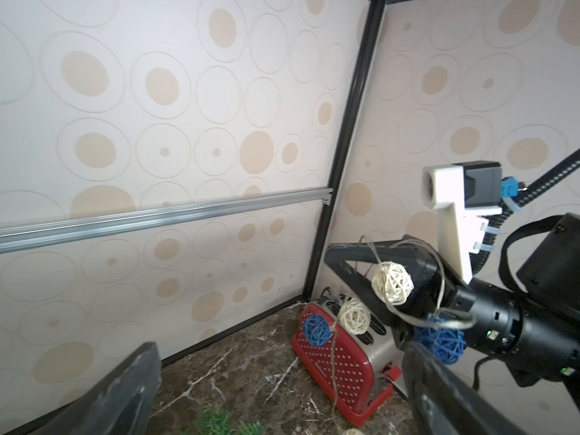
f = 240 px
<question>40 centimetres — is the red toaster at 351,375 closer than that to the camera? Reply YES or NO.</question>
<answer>NO</answer>
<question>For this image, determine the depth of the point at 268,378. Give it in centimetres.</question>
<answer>68.0 centimetres</answer>
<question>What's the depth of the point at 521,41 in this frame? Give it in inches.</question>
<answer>19.0 inches</answer>
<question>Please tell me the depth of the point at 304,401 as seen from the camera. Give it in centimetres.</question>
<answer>64.8 centimetres</answer>
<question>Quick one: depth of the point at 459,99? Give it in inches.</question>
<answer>22.4 inches</answer>
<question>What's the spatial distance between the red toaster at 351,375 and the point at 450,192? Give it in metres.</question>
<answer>0.554 metres</answer>
